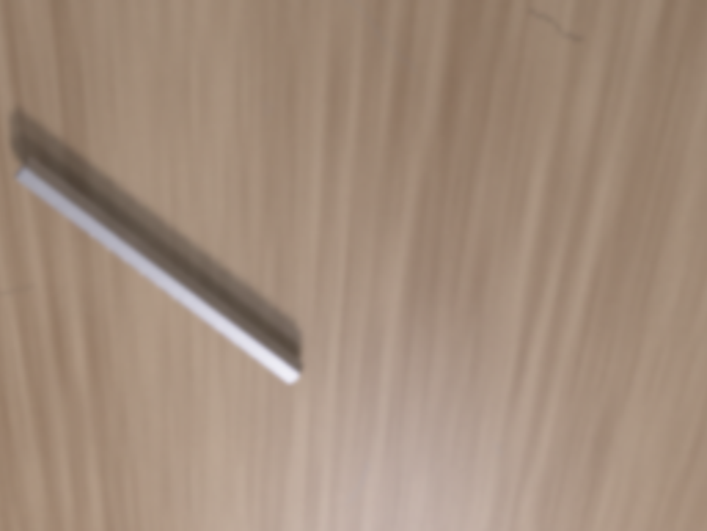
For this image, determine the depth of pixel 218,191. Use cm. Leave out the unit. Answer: 16.8
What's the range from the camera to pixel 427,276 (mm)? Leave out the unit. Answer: 177
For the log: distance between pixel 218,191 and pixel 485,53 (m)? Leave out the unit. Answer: 0.043
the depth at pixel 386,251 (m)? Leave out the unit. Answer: 0.174
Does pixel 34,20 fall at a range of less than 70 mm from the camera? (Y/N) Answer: N
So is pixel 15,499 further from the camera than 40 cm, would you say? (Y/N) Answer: N
